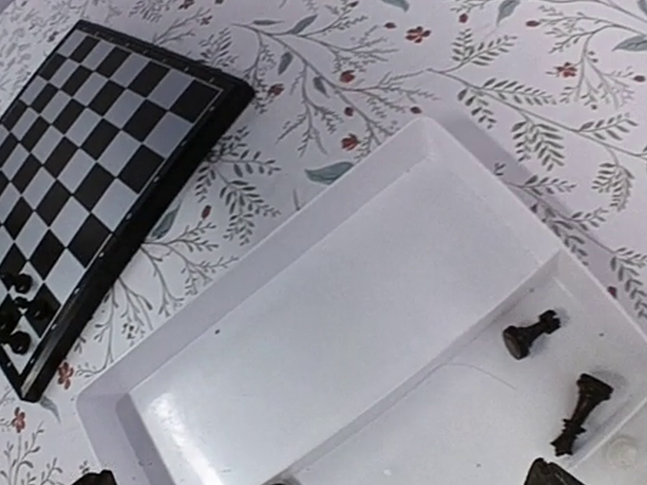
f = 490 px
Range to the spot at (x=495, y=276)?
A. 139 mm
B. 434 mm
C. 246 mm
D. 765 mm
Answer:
C.
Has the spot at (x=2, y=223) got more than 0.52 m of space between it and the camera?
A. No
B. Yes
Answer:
A.
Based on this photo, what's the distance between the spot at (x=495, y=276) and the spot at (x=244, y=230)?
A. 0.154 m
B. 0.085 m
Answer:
A.
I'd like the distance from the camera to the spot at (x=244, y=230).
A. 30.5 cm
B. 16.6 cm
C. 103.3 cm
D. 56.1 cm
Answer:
A.
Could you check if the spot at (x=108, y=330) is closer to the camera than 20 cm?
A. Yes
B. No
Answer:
B.
